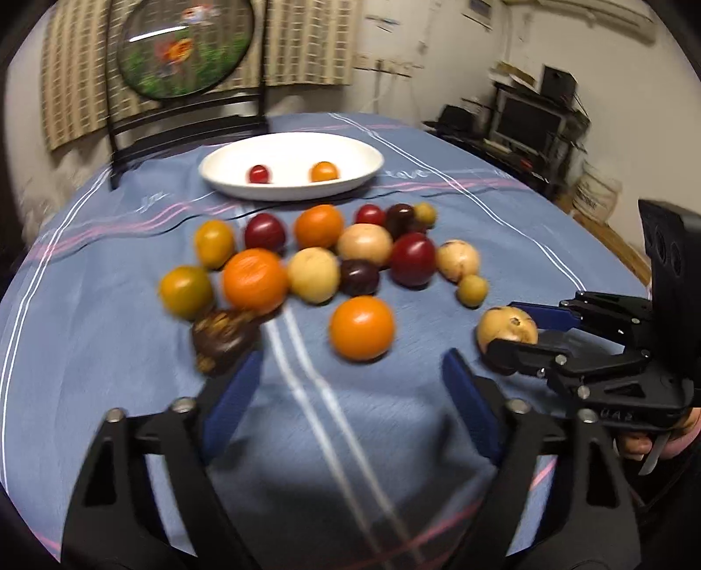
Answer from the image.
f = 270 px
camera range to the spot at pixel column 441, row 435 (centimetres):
12.0
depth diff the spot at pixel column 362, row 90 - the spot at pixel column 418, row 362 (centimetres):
94.0
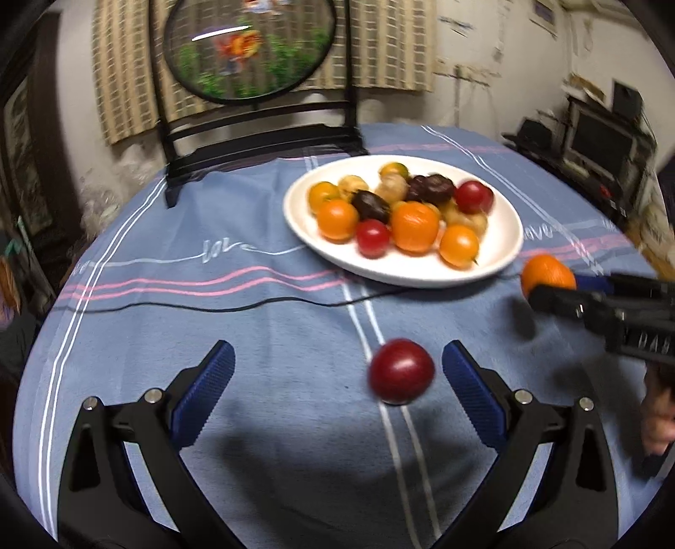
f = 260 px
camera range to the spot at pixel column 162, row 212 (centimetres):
33.1
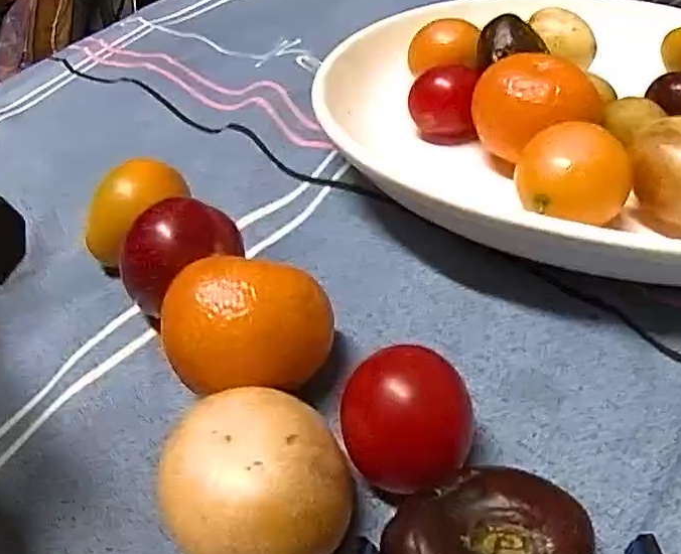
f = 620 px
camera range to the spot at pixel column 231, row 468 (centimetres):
11.7
